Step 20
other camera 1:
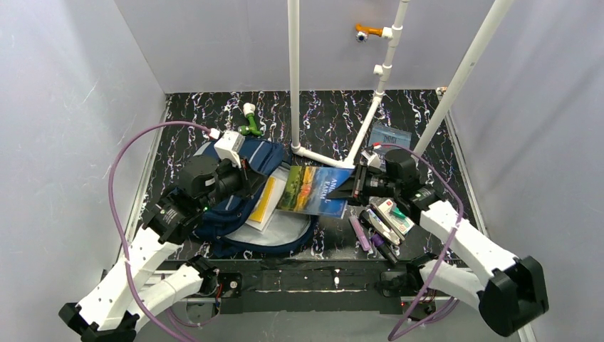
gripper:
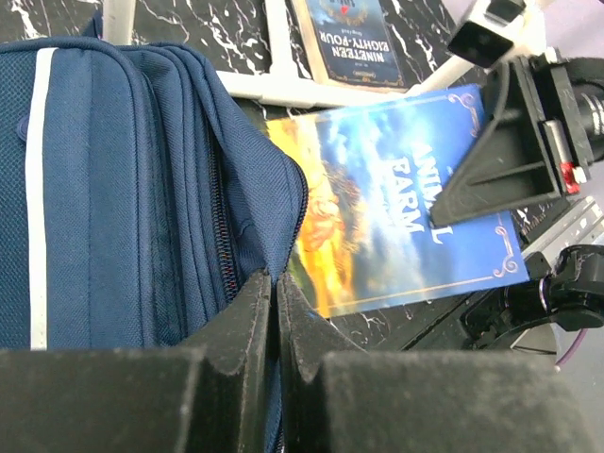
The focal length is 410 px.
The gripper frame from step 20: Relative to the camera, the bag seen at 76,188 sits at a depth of 14.6 cm.
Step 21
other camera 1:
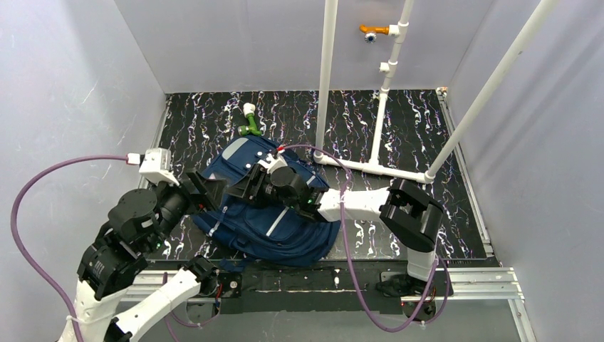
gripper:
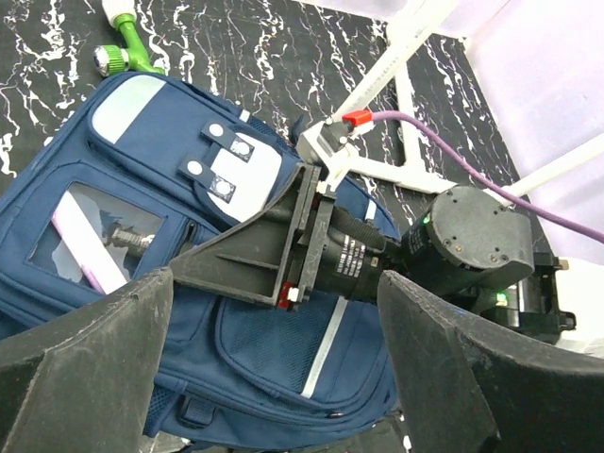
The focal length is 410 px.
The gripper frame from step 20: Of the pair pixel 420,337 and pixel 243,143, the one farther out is pixel 420,337.
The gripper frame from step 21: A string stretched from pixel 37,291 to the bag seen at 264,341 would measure 17.8 cm.
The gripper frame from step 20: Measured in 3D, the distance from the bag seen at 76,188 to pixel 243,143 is 6.4 cm.
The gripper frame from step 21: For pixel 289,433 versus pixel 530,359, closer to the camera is pixel 530,359.
